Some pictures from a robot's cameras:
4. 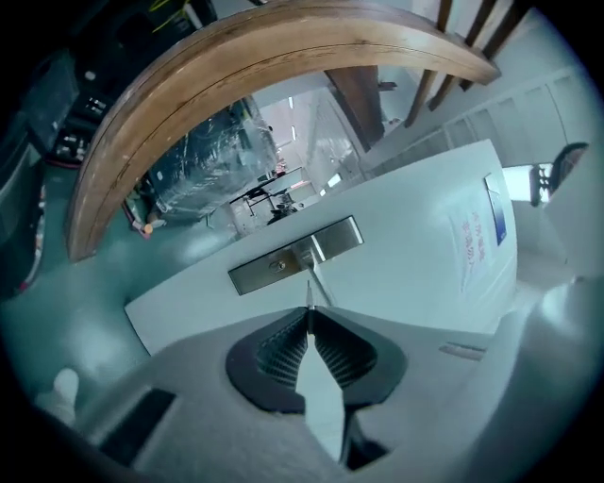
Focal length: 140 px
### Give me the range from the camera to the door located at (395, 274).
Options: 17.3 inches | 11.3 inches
11.3 inches

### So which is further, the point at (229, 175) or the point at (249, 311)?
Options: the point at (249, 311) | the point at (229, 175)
the point at (229, 175)

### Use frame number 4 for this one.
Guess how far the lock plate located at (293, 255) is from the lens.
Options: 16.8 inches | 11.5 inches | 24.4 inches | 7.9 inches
11.5 inches

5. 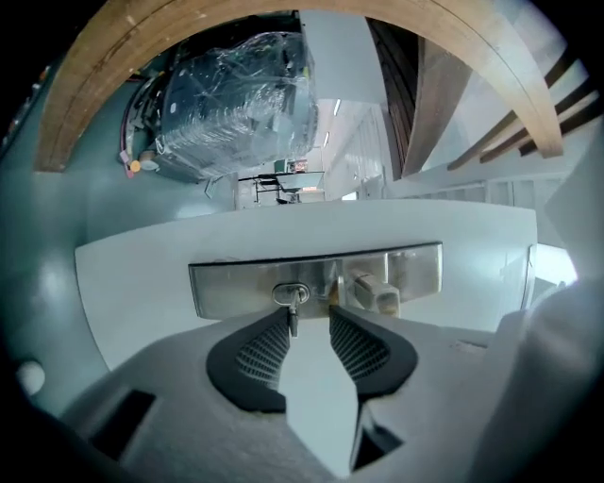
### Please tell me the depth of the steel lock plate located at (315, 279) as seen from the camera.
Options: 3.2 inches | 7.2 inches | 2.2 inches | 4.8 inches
4.8 inches

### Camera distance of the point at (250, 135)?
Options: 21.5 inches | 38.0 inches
21.5 inches

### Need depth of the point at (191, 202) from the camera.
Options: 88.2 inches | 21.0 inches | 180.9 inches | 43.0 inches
43.0 inches

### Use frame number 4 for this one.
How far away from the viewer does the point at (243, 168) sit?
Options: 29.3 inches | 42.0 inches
29.3 inches

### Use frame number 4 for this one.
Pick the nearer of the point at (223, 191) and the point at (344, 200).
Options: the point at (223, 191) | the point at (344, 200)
the point at (344, 200)

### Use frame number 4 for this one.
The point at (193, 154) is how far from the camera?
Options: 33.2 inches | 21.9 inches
21.9 inches

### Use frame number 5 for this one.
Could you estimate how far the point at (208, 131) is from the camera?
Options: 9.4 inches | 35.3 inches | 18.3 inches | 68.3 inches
18.3 inches

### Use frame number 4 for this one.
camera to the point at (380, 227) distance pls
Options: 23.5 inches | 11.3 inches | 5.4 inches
11.3 inches

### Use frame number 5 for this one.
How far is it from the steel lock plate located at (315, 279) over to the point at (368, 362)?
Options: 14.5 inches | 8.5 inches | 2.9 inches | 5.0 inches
2.9 inches

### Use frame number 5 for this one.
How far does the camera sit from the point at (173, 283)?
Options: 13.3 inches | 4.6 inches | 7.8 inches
4.6 inches

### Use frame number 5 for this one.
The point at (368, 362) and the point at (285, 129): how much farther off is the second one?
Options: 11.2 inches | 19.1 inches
19.1 inches

